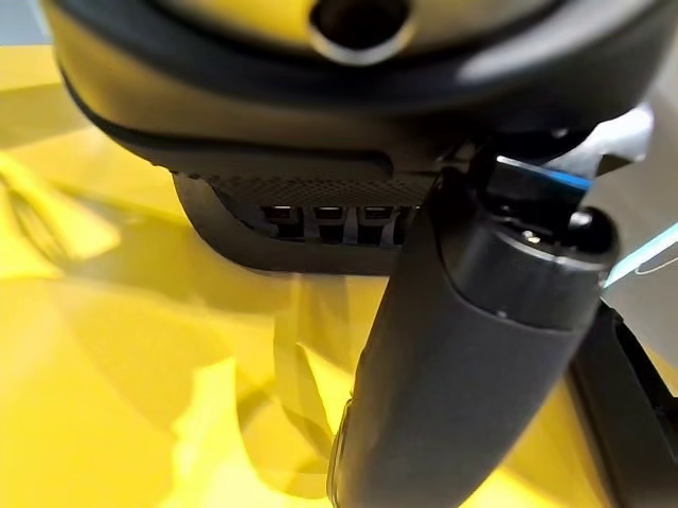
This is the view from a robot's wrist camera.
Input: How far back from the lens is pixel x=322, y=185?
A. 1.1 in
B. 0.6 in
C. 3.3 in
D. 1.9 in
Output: C
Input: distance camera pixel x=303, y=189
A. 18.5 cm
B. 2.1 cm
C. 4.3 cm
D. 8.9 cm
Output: D
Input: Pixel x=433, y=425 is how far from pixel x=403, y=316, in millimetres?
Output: 21 mm
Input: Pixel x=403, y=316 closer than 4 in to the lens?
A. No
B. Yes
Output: B
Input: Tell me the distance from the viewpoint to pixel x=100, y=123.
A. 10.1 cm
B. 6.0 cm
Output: B
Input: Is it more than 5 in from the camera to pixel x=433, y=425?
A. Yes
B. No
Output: B
